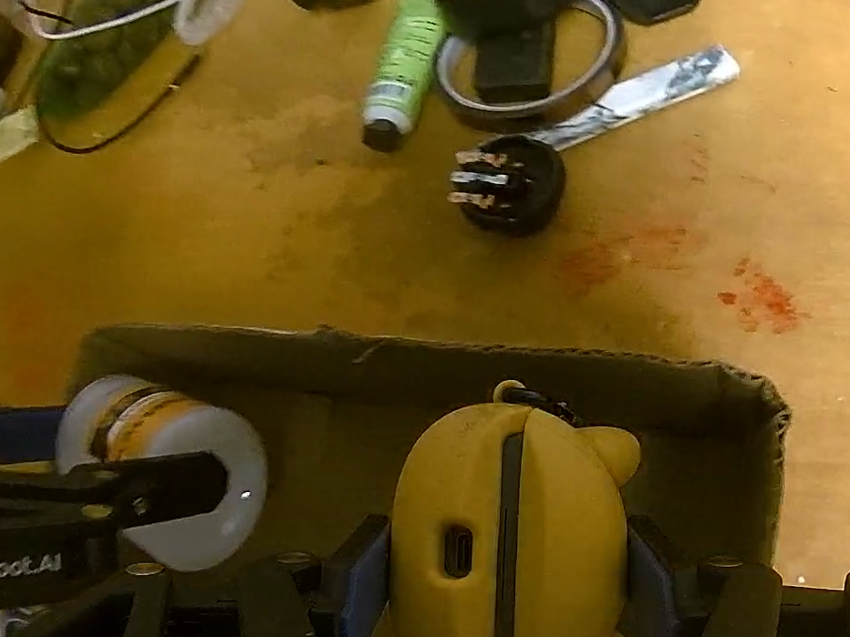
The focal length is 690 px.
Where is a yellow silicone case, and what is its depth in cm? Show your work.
Location: (508, 553)
Endpoints: (391, 553), (624, 558)
Apparent span = sqrt((624 - 391)^2 + (558 - 553)^2) = 233 px
Real span ≈ 4.3 cm
Depth = focal length * real span / apparent span = 690 * 4.3 / 233 = 12.7 cm
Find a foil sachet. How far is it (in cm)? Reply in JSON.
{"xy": [645, 97], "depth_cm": 25.3}
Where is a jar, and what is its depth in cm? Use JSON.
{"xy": [228, 452], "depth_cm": 20.0}
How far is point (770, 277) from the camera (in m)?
0.227
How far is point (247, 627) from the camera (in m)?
0.076
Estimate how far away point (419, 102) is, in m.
0.286
